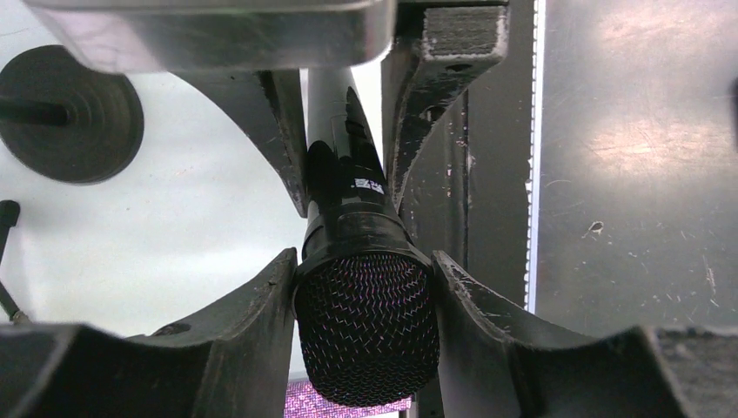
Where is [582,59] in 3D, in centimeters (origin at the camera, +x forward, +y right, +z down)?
(32.9, 18.7, -13.3)

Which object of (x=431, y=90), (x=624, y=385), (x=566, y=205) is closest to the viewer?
(x=624, y=385)

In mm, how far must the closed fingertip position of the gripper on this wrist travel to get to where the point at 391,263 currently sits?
34

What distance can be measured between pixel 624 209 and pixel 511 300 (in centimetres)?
13.8

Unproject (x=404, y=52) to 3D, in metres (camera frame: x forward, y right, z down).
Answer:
(0.103, 0.009, -0.043)

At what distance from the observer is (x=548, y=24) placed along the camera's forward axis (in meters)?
0.322

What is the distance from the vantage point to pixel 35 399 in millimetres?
34

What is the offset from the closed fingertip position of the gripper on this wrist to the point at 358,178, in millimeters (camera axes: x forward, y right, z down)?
(0, -3, -31)

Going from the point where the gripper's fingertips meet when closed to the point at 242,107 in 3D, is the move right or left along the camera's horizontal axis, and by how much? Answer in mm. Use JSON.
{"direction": "left", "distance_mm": 39}

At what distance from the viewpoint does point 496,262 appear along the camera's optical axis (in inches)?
13.98

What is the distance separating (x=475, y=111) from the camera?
329 mm

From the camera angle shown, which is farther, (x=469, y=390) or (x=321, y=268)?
(x=321, y=268)

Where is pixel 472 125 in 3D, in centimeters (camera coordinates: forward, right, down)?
(33.1, 9.0, -7.4)

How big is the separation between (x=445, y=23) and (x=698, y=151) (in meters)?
0.392

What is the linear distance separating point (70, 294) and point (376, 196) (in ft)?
1.142

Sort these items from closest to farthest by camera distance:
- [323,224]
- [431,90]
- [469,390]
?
[469,390]
[431,90]
[323,224]

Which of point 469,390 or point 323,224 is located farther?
point 323,224

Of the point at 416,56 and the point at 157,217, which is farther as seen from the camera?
the point at 157,217

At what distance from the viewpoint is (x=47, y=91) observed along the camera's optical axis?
0.958ft

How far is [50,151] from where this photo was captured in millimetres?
300

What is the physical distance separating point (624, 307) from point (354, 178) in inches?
14.20

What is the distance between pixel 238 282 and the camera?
34.6cm

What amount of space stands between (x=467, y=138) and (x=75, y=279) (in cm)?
37.6

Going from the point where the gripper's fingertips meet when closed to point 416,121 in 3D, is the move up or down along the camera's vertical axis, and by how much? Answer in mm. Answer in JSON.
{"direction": "up", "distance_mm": 50}

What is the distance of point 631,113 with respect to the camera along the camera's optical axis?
0.340 meters

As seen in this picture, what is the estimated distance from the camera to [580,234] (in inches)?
14.03

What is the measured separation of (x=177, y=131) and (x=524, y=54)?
1.008 feet
